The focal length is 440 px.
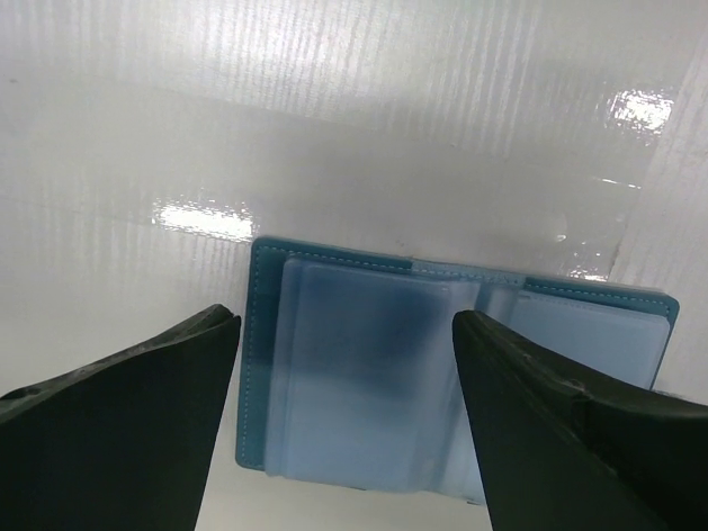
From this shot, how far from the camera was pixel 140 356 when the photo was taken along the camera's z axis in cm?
9.4

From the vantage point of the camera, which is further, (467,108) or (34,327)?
(34,327)

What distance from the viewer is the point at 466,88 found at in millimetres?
143

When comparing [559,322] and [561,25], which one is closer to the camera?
[561,25]

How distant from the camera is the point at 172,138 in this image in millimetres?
149

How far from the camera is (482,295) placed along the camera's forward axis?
0.534 feet

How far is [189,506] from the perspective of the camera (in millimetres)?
108

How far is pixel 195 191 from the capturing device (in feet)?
0.507

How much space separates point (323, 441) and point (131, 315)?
91mm

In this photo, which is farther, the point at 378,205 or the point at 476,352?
the point at 378,205

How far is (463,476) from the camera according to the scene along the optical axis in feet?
0.613

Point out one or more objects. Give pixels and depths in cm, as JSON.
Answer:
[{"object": "card holder", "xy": [366, 368], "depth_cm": 17.1}]

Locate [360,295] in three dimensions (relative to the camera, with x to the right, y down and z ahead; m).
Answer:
(0.002, 0.011, 0.163)

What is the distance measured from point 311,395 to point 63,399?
11.6 cm

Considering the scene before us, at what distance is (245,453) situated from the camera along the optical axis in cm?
18.8

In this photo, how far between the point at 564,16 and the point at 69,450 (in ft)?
0.544

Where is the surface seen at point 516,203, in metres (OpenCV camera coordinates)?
(0.057, -0.022, 0.155)

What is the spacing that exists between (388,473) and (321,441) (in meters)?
0.033
